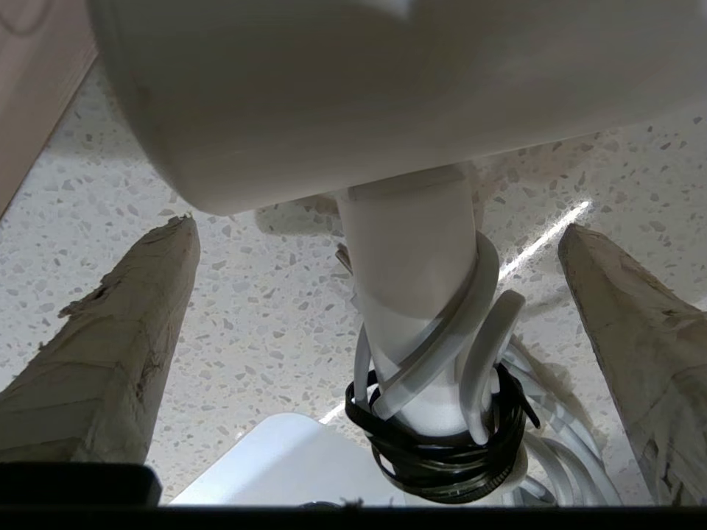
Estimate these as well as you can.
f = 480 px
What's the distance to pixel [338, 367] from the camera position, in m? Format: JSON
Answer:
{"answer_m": 0.226}
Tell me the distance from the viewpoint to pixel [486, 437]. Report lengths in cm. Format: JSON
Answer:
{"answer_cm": 15.9}
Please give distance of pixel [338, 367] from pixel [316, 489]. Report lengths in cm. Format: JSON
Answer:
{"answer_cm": 9.1}
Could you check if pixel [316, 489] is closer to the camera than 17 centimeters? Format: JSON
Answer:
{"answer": false}
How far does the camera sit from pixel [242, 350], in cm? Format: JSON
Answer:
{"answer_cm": 21.7}
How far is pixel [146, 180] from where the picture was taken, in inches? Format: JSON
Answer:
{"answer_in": 6.9}
